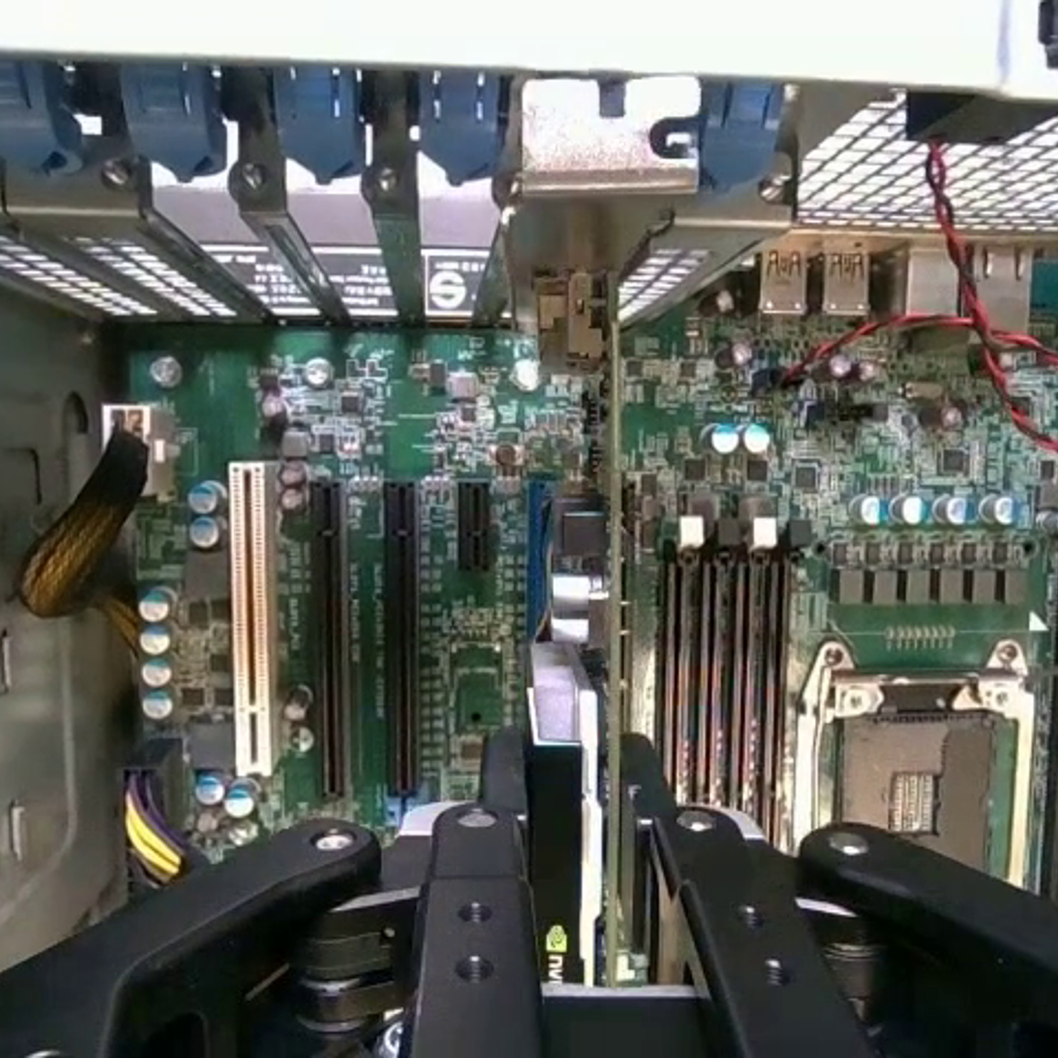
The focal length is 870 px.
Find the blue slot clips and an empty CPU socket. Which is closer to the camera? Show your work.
Blue slot clips: at (325, 111), depth ≈ 11.9 cm
Empty CPU socket: at (920, 772), depth ≈ 26.5 cm
Compare the depths: 11.9 < 26.5
Answer: blue slot clips
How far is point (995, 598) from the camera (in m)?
0.259
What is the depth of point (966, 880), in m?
0.097
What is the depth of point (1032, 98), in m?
0.101
